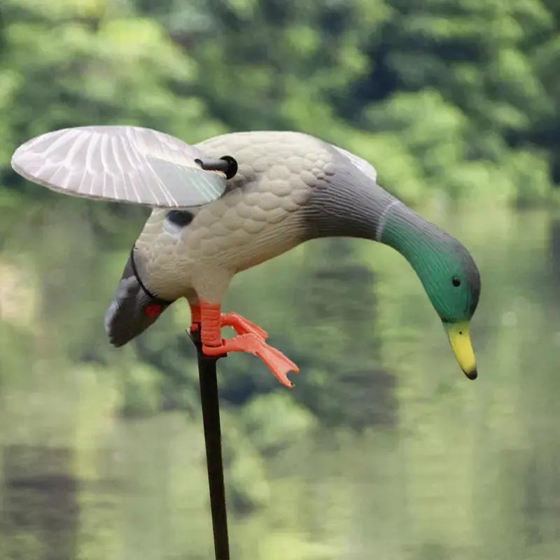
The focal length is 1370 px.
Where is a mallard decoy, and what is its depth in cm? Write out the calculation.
Position in the image: (243, 224)
Opposite edges: (12, 164), (477, 273)
Apparent size = sqrt((477 - 12)^2 + (273 - 164)^2) = 478 px
True size ≈ 52.5 cm
Distance from the camera = focal length * true size / apparent size = 1370 * 52.5 / 478 = 150.5 cm
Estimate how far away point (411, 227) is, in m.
1.510
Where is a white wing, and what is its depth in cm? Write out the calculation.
Position in the image: (119, 166)
Opposite edges: (14, 153), (224, 180)
Apparent size = sqrt((224 - 14)^2 + (180 - 153)^2) = 212 px
True size ≈ 21.9 cm
Distance from the camera = focal length * true size / apparent size = 1370 * 21.9 / 212 = 141.5 cm
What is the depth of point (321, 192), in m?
1.500
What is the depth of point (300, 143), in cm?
152.3
